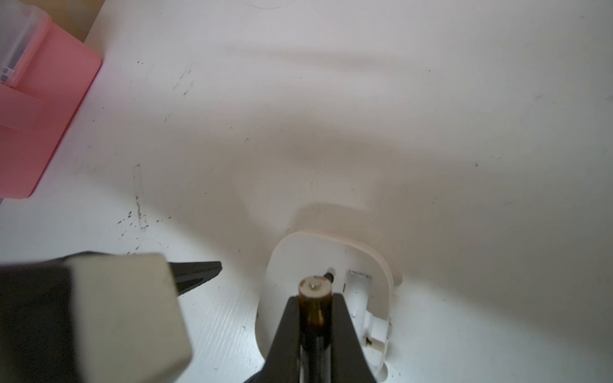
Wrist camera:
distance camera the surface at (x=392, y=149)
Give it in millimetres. 188
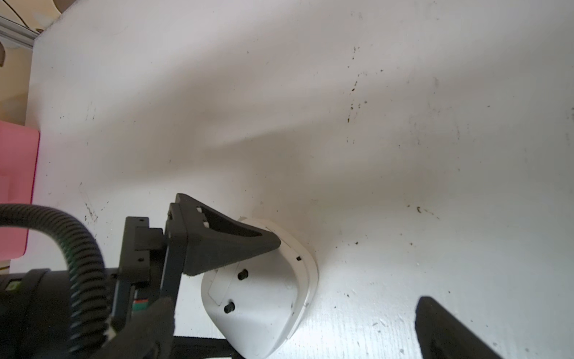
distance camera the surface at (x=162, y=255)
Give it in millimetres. 149
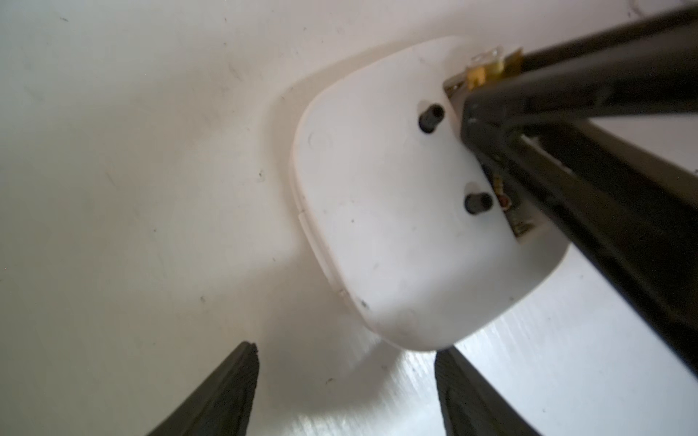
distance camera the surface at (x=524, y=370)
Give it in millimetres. 117
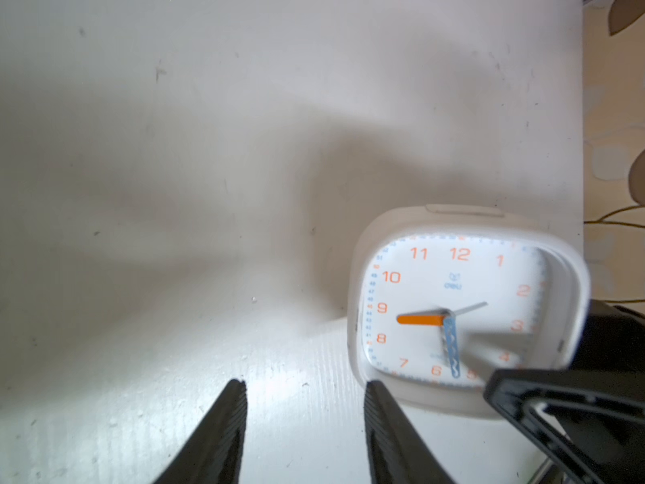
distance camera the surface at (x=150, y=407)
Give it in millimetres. 117
